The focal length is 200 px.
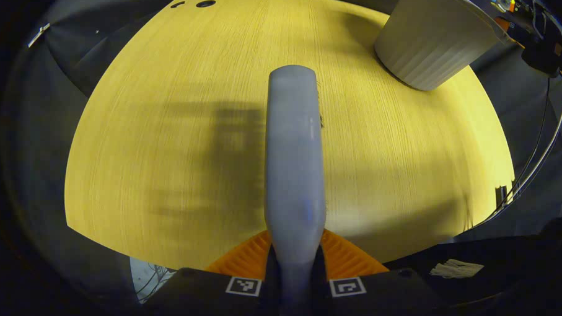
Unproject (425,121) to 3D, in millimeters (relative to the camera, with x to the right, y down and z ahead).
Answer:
(266, -70, 288)

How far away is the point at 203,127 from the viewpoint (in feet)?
0.80

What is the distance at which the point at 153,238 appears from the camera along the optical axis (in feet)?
0.63

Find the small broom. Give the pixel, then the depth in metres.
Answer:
[294,154], 0.111 metres

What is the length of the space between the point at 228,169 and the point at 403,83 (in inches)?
14.33

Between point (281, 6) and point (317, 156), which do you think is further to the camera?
point (281, 6)

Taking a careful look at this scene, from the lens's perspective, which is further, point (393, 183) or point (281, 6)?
point (281, 6)

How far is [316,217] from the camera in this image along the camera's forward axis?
103mm

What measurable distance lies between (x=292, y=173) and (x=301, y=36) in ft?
1.17

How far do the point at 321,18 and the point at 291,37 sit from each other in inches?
5.55

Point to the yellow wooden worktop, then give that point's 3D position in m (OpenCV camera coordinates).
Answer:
(161, 98), at (-0.185, -0.096, 0.250)

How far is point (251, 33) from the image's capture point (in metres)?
0.31

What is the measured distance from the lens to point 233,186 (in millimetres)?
225

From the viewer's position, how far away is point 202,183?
222 millimetres

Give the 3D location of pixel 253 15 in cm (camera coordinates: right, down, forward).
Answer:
(-7.1, -36.0, 33.6)

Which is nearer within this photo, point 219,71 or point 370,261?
point 370,261

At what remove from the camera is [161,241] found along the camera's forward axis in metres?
0.19

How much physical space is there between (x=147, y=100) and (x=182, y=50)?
132mm

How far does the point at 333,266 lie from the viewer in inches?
3.64
